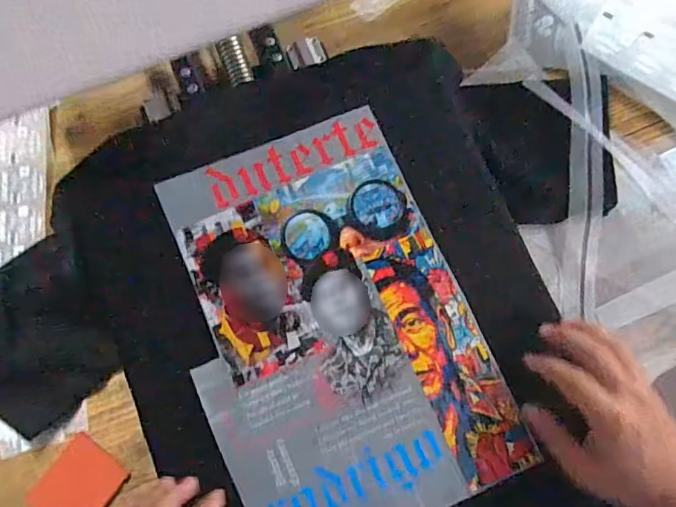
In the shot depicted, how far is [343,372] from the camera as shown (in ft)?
1.570

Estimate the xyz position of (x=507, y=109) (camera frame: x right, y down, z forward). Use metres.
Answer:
(0.214, -0.180, 0.676)

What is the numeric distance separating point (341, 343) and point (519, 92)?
0.419 metres

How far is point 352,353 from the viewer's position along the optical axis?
48.3cm

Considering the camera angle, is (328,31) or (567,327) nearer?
(567,327)

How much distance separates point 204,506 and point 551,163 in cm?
55.3

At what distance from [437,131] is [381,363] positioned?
0.251 meters

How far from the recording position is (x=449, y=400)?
0.471 meters

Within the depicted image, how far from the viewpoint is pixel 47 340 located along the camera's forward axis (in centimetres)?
61.1

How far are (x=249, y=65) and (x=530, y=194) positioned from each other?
376 mm

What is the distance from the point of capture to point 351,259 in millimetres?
506

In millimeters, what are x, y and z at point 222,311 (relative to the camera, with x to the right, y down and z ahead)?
(-109, 56, 490)

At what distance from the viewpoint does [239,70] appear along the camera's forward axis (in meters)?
0.630

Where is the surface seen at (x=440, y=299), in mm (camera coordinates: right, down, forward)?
(97, 45, 494)

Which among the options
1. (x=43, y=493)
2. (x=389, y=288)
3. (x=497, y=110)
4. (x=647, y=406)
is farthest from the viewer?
(x=497, y=110)

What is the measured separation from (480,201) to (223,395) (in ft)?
1.022

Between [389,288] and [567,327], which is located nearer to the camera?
[567,327]

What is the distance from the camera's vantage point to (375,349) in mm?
484

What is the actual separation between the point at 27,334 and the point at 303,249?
1.189 ft

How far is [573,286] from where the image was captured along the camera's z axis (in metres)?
0.640

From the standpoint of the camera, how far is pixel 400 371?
478mm

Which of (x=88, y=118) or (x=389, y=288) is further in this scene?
(x=88, y=118)

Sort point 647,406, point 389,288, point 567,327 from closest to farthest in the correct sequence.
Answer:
1. point 647,406
2. point 567,327
3. point 389,288
